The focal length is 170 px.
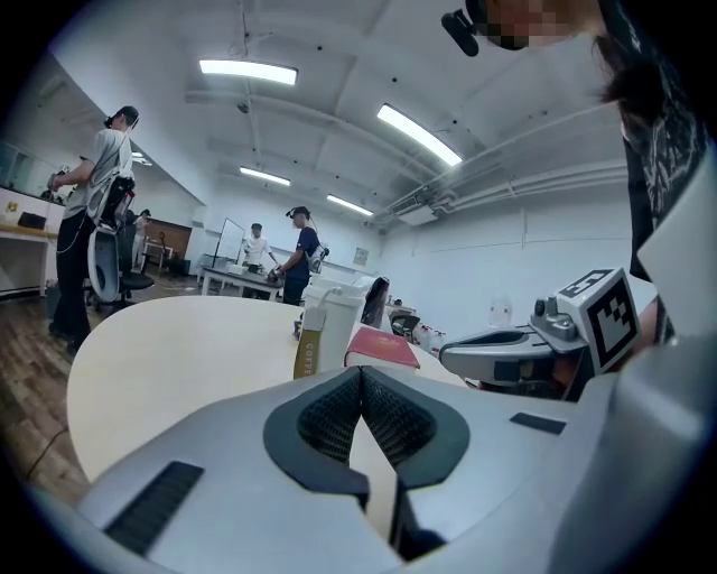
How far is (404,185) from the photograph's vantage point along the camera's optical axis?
362.8 centimetres

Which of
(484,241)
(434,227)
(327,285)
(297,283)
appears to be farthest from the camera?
(434,227)

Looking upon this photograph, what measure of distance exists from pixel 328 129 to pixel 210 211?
159.80 inches

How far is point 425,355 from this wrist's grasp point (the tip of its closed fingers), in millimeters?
606

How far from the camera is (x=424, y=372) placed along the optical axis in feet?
1.472

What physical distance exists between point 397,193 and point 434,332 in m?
3.447

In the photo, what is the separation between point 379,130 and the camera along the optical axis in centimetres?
232.7

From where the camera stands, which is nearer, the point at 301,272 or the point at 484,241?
the point at 301,272

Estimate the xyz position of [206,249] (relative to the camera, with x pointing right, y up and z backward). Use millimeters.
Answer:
(-4325, 1026, -3831)

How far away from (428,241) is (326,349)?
4.289 m

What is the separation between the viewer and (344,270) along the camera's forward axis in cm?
545.6

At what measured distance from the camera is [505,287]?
2.128 meters

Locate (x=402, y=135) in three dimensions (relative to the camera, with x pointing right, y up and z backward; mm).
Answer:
(765, 2618, -2333)

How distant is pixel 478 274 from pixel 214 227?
21.318ft

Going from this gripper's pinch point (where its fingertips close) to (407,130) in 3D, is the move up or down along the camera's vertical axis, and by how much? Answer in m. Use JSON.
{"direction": "up", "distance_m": 1.880}

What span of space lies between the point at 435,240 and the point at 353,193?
253.1 cm

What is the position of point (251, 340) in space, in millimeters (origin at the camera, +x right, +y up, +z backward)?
(-276, -142, -385)

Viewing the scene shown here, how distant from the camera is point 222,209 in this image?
3.868 metres

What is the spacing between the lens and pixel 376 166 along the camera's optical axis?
10.626 ft

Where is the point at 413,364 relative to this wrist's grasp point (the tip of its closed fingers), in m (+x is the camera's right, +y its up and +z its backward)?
(0.122, -0.134, -0.258)

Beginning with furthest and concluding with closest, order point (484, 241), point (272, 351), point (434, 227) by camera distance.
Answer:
point (434, 227), point (484, 241), point (272, 351)

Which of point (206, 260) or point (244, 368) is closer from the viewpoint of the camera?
point (244, 368)

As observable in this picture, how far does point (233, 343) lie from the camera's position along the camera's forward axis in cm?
33.4

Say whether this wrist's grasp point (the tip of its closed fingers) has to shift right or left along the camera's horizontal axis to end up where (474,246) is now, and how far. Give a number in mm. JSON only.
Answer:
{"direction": "right", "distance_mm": 2158}

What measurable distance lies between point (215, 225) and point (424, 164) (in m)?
5.474

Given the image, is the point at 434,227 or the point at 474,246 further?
the point at 434,227

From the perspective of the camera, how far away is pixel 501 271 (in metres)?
2.235
